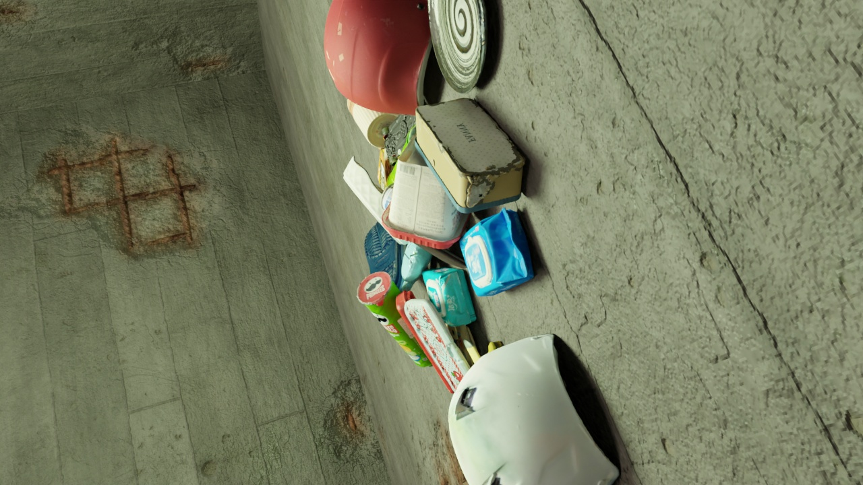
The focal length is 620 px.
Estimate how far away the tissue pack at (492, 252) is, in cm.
80.6
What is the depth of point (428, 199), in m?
0.800
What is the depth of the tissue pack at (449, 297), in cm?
106.4
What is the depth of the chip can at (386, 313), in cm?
118.9
